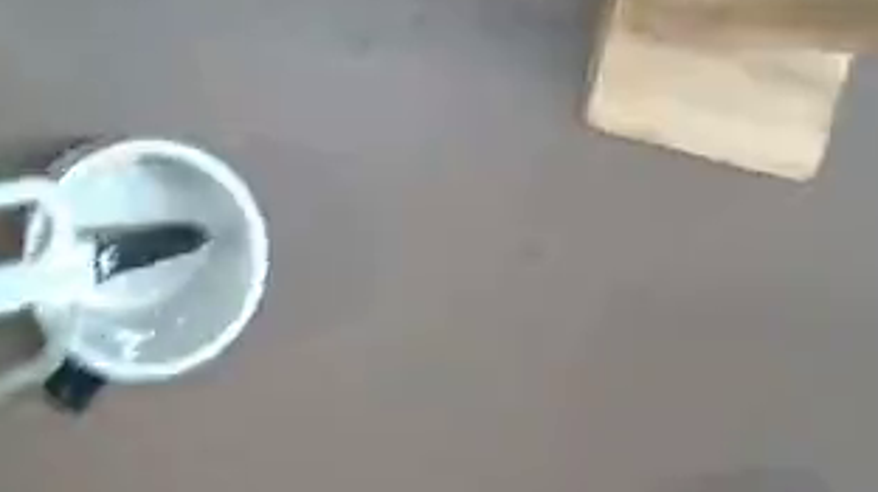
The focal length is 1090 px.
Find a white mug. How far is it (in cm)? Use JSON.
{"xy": [158, 321], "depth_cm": 48.6}
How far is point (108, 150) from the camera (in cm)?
41.8
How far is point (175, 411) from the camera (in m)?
0.54
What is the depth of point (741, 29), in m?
0.56
